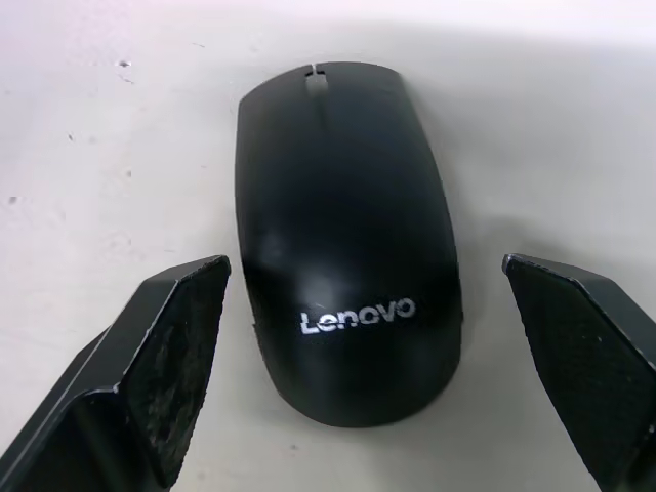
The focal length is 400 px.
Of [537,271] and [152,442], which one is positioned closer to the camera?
[152,442]

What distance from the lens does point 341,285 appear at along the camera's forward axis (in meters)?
0.09

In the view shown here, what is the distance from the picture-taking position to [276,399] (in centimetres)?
9.8

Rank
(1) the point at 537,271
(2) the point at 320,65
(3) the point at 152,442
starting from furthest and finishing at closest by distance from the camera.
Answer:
(2) the point at 320,65
(1) the point at 537,271
(3) the point at 152,442

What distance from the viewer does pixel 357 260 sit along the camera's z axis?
0.301ft

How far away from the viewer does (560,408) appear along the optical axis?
0.08 meters

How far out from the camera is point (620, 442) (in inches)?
2.48

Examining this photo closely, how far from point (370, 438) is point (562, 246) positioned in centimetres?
7.5

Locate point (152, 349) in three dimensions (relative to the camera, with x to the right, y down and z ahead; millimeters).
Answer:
(-27, 17, 61)

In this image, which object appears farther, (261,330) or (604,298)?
(261,330)

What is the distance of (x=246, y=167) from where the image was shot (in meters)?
0.11

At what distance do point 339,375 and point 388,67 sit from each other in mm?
109

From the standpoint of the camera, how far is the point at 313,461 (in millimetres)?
95

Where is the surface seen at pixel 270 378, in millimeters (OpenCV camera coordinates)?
(-15, 35, 100)

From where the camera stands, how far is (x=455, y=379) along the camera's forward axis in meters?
0.10

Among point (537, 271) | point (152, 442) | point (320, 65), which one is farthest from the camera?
point (320, 65)

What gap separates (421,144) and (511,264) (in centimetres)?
4.2

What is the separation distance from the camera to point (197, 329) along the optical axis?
0.08 metres

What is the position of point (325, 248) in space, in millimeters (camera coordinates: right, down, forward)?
(-1, 2, 94)

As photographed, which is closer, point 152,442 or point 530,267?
point 152,442

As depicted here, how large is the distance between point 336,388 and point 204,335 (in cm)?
3.2

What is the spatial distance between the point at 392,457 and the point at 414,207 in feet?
0.20
